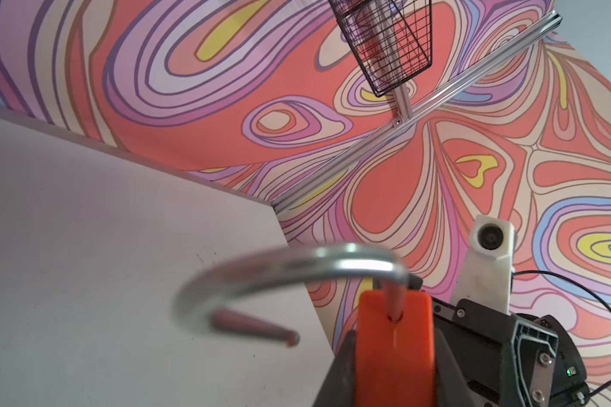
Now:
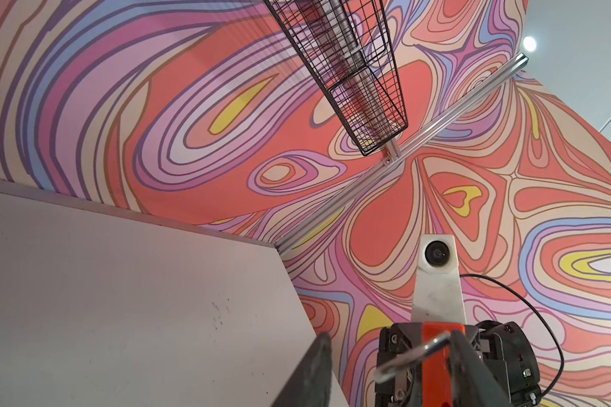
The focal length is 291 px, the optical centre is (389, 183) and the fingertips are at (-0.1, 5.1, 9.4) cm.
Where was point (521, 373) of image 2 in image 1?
[564, 371]
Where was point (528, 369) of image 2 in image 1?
[572, 368]
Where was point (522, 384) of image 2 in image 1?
[568, 383]
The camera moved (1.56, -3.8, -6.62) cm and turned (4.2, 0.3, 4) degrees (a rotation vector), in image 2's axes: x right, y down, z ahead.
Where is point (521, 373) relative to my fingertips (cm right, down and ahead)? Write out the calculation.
In image 1: (564, 371)
Lens distortion: small
With the camera's turn undone = (564, 371) rotated by (-4.2, -0.3, -4) degrees = (585, 389)
Parallax in x = 585 - 521 = 64 px
Pixels from centre = 585 - 389 = 196 px
Depth = (focal length · move right - pixels from centre · move ahead) / parallax = (291 · 1.56 - 196 · (-6.62)) / 64 = (453.96 - (-1297.52)) / 64 = 1751.48 / 64 = 27.4 cm
Right of the camera ≈ 12.4 cm
Down from the camera ≈ 16.8 cm
From the fingertips = (right, down, depth) - fingertips = (12.4, 16.8, 27.4) - (-0.1, 5.1, 9.4) = (12.5, 11.7, 18.0) cm
Is that point where the fingertips would close? no
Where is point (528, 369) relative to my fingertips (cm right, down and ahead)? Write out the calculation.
In image 1: (572, 368)
Lens distortion: small
With the camera's turn undone = (572, 368) rotated by (-4.2, -0.3, -4) degrees = (593, 385)
Parallax in x = 593 - 528 = 65 px
Pixels from centre = 593 - 389 = 204 px
Depth = (focal length · move right - pixels from centre · move ahead) / parallax = (291 · 1.56 - 204 · (-6.62)) / 65 = (453.96 - (-1350.48)) / 65 = 1804.44 / 65 = 27.8 cm
Right of the camera ≈ 13.2 cm
Down from the camera ≈ 16.8 cm
From the fingertips = (right, down, depth) - fingertips = (13.2, 16.8, 27.8) - (-0.1, 5.1, 9.4) = (13.3, 11.7, 18.4) cm
Is that point where the fingertips would close? no
